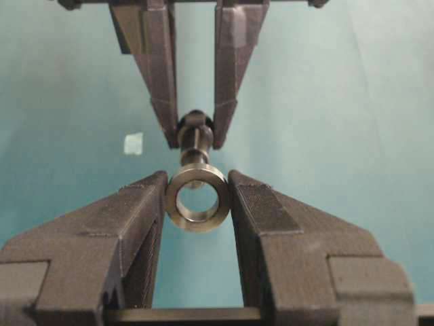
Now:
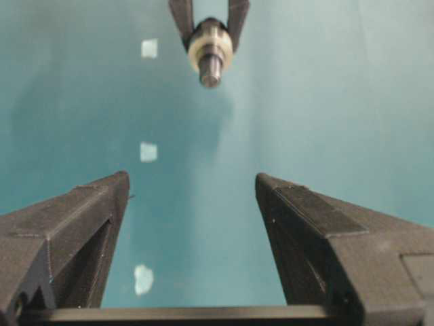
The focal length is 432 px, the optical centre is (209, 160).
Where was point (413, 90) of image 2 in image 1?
[430, 187]
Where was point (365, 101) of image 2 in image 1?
[376, 201]
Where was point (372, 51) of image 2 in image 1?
[380, 143]
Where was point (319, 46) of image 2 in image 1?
[321, 138]
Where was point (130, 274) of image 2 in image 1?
out of view
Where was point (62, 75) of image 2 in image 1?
[28, 176]
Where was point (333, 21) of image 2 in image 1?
[335, 109]
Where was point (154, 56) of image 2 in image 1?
[136, 151]
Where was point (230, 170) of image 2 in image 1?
[223, 288]
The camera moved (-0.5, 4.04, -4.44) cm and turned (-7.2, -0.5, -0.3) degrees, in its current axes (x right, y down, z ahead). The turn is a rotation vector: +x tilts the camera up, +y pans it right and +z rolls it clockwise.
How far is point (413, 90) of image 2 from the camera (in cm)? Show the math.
In image 1: (430, 187)
Lens distortion: small
Without the rotation = (430, 187) rotated by (7.2, 0.5, 0.3) degrees = (435, 134)
Shift in y = 134 - 90 = 44 px
Pixels from centre = 134 - 160 = -26 px
Depth = (focal length × move down - pixels from centre × move ahead) / shift = (432 × 4.04 - (-26) × (-4.44)) / 44 = (1745.28 - 115.44) / 44 = 1629.84 / 44 = 37.0 cm
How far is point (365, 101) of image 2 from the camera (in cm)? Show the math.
In image 1: (376, 201)
Lens distortion: small
Without the rotation = (376, 201) rotated by (7.2, 0.5, 0.3) degrees = (380, 148)
Shift in y = 148 - 101 = 47 px
Pixels from centre = 148 - 160 = -12 px
Depth = (focal length × move down - pixels from centre × move ahead) / shift = (432 × 4.04 - (-12) × (-4.44)) / 47 = (1745.28 - 53.28) / 47 = 1692 / 47 = 36.0 cm
